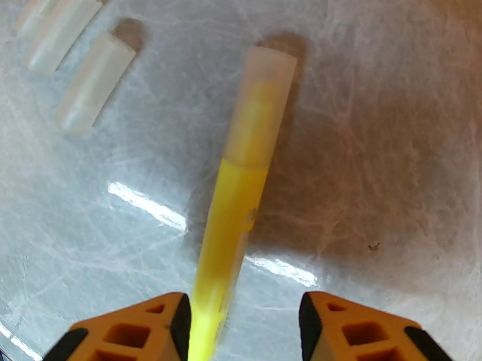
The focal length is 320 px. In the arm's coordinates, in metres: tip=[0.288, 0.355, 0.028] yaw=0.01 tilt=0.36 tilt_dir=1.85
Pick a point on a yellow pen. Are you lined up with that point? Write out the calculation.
Yellow pen: at (229, 219)
Going straight down, the gripper lands at: (249, 262)
Gap right in the picture ~ -0.005 m
Gap up in the picture ~ 0.023 m
Picture right, in the arm's axes = (cos(yaw), sin(yaw)) = (cos(0.01), sin(0.01)) = (1.000, 0.010)
Picture up, in the arm's axes = (-sin(yaw), cos(yaw)) = (-0.010, 1.000)
Move = gap right * picture right + gap up * picture up = -0.005 * (1.000, 0.010) + 0.023 * (-0.010, 1.000) = (-0.005, 0.023) m
Goal = tip + move = (0.288, 0.355) + (-0.005, 0.023) = (0.283, 0.378) m
Distance to move = sqrt((-0.005)**2 + 0.023**2) = 0.024 m
Lined up (within 0.02 m)? 0.024 >= 0.02, so no
